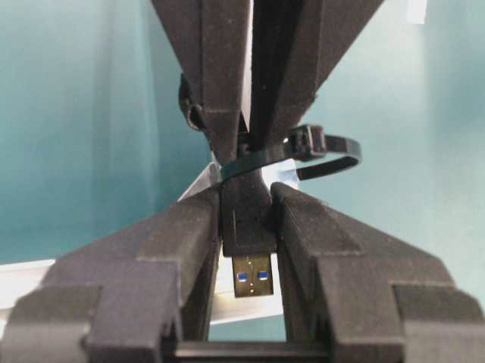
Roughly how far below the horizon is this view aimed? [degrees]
78 degrees.

